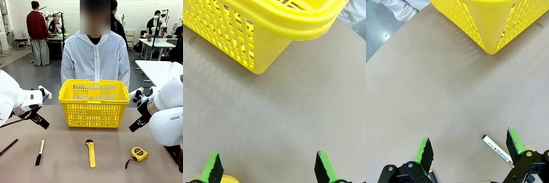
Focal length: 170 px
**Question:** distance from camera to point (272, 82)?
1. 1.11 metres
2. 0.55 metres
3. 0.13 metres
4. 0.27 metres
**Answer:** 4. 0.27 metres

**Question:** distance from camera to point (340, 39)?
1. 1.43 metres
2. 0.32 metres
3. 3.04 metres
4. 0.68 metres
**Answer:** 2. 0.32 metres

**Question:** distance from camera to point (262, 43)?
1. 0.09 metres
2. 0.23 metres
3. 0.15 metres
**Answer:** 3. 0.15 metres

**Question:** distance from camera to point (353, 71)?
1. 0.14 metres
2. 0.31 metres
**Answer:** 2. 0.31 metres

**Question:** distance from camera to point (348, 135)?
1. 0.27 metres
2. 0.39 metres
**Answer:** 1. 0.27 metres

